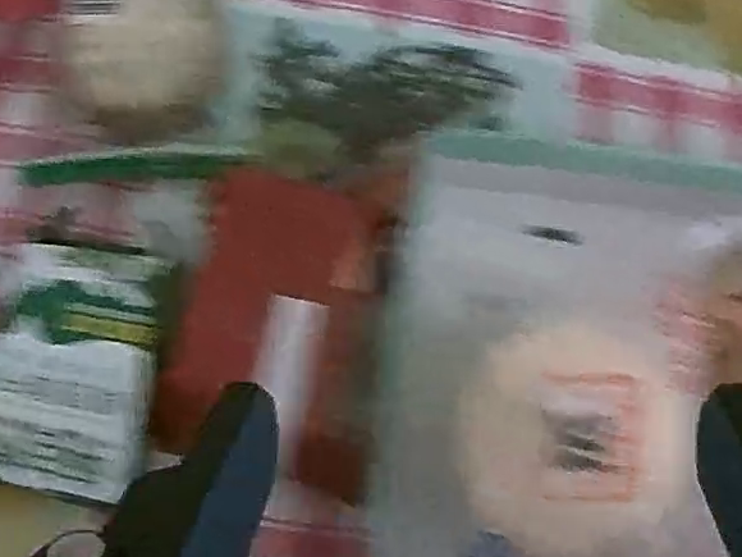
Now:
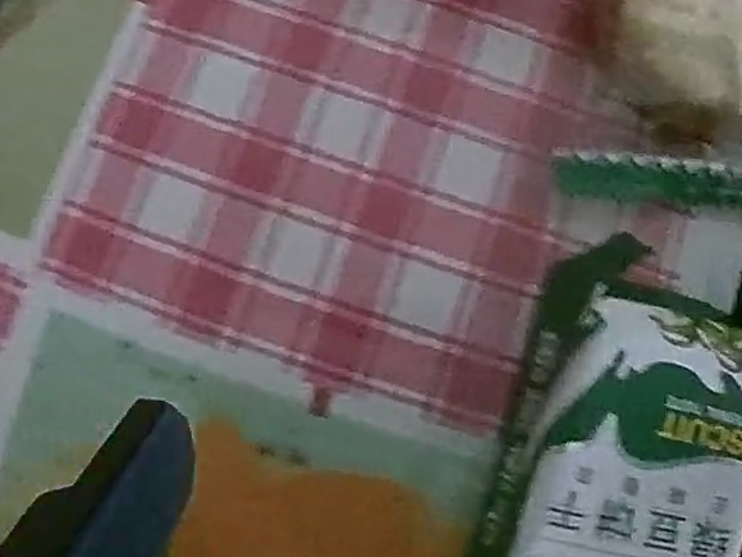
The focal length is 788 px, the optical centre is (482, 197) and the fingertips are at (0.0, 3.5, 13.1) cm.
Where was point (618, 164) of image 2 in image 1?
[57, 163]
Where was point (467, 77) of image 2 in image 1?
out of view
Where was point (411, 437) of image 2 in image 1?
out of view
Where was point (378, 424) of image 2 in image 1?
out of view
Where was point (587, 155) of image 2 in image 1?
[41, 161]
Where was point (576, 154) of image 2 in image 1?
[34, 159]
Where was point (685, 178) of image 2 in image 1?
[106, 164]
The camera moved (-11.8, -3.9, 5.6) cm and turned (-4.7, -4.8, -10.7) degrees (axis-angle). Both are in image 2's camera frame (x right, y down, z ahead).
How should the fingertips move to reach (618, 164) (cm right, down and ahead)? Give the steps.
Match in image 1: (57, 163)
Lens distortion: too large to triangulate
Depth ≈ 14.4 cm
Right of the camera = (x - centre x) × depth / focal length = (618 - 482) × 14.4 / 788 = 2.5 cm
Down from the camera = (y - centre y) × depth / focal length = (164 - 197) × 14.4 / 788 = -0.6 cm
Offset = (right, down, depth) - fingertips = (2.5, -0.6, 14.4) - (0.0, 3.5, 13.1) = (2.5, -4.1, 1.3) cm
Between the fingers? no
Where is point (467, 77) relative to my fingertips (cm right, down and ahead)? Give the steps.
Match in image 1: out of view, so can't triangulate
Depth ≈ 15.7 cm
Right of the camera = (x - centre x) × depth / focal length = (467 - 482) × 15.7 / 788 = -0.3 cm
Down from the camera = (y - centre y) × depth / focal length = (77 - 197) × 15.7 / 788 = -2.4 cm
Offset = (right, down, depth) - fingertips = (-0.3, -2.4, 15.7) - (0.0, 3.5, 13.1) = (-0.3, -5.9, 2.6) cm
Between the fingers? no
